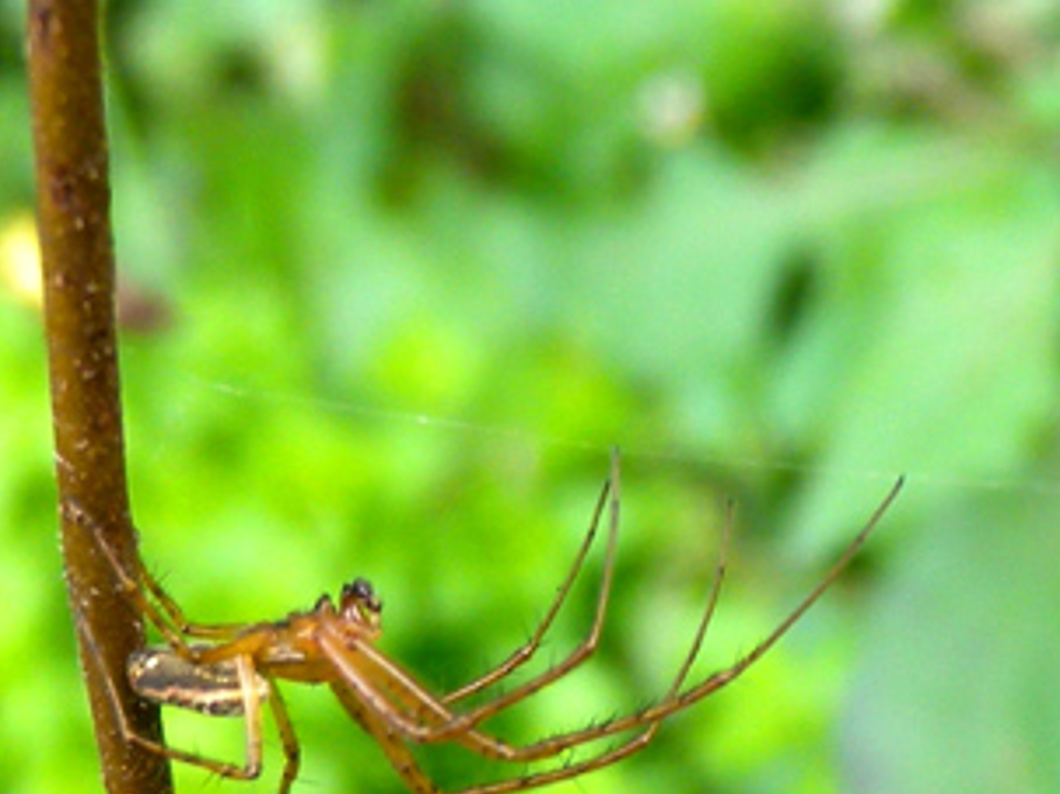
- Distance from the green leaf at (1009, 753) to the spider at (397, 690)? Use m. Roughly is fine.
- 0.16 m
